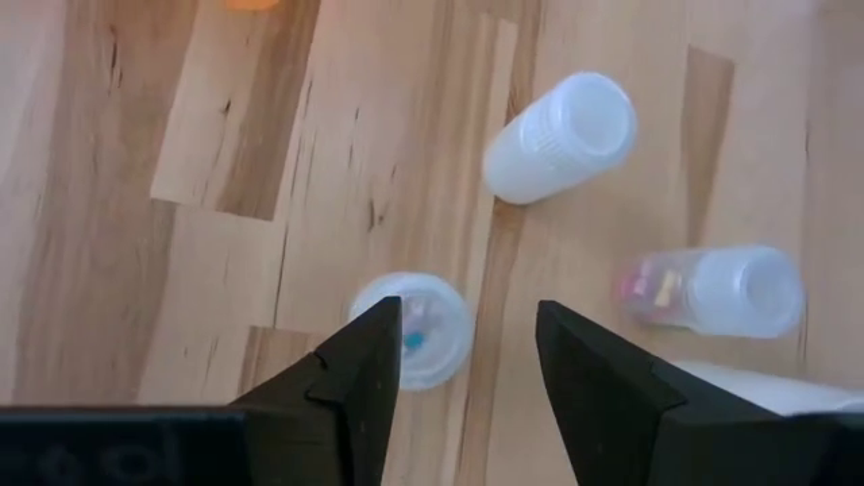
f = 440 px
Q: Does dragging the bottle at (569, 139) rightward take it away from the middle of the image?
A: yes
Q: Knock the white cap at (745, 288) into the bottle at (569, 139): which way does the bottle at (569, 139) go on camera, right or left?
A: left
